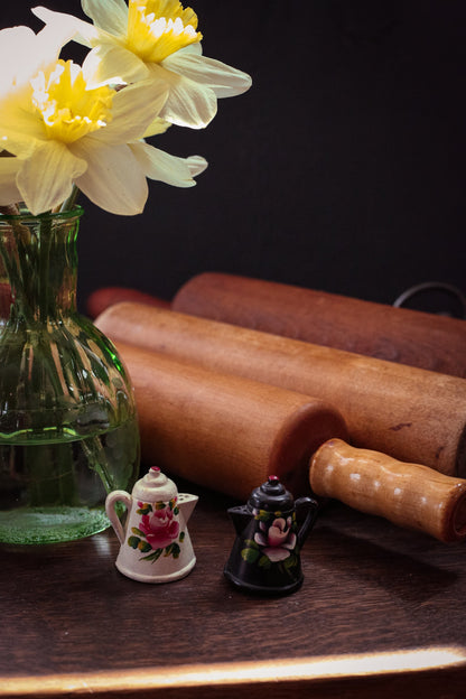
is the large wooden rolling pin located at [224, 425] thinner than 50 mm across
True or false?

False

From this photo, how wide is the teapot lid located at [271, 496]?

21 mm

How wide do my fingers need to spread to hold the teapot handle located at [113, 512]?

12 mm

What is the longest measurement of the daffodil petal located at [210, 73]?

43 mm

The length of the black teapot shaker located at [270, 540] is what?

55 mm

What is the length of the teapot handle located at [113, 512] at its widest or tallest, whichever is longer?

26 mm

